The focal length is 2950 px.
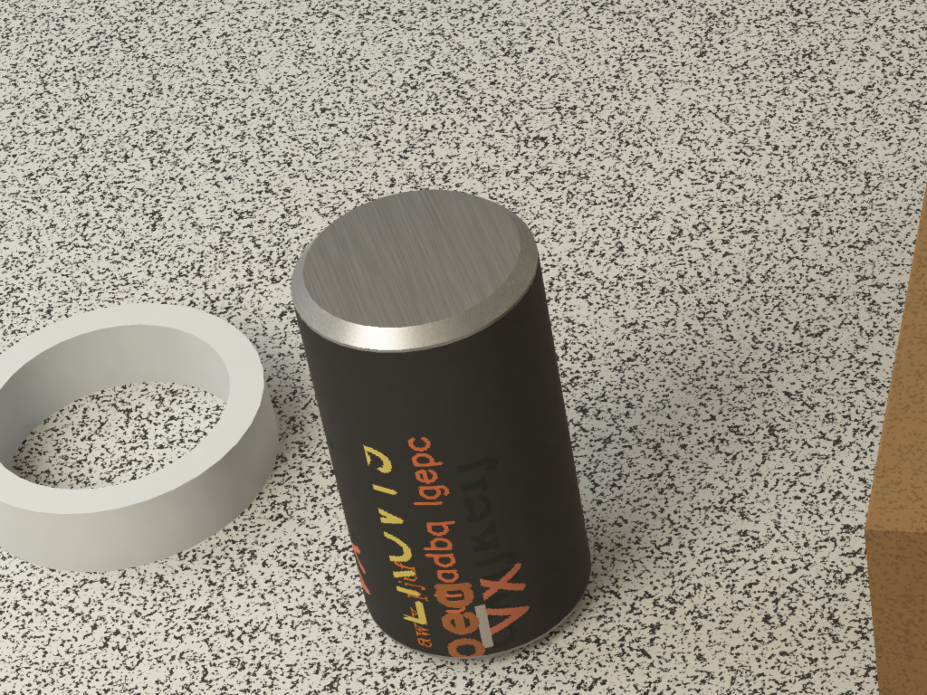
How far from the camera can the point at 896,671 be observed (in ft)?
2.506

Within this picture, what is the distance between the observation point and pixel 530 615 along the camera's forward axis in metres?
0.820

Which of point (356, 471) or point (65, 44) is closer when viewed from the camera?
point (356, 471)

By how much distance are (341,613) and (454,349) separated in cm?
12.8

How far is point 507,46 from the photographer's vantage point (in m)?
1.063

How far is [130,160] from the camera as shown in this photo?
1044 mm

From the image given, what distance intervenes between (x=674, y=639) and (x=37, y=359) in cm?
23.2

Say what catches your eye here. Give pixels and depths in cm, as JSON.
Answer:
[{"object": "can", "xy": [445, 421], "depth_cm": 76.8}]

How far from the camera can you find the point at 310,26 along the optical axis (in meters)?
1.092

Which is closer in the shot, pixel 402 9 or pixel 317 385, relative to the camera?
pixel 317 385

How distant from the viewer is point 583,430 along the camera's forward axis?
2.944 feet

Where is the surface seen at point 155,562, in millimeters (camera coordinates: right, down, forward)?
(-92, 64, 881)

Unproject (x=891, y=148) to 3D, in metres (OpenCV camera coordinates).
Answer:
(0.142, -0.066, 0.982)

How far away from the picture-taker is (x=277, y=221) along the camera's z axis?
1003 millimetres

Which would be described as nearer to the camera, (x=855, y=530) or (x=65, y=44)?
(x=855, y=530)

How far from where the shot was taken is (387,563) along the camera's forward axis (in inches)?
31.89

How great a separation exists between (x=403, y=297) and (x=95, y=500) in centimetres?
15.3

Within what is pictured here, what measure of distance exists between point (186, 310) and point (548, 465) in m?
0.180
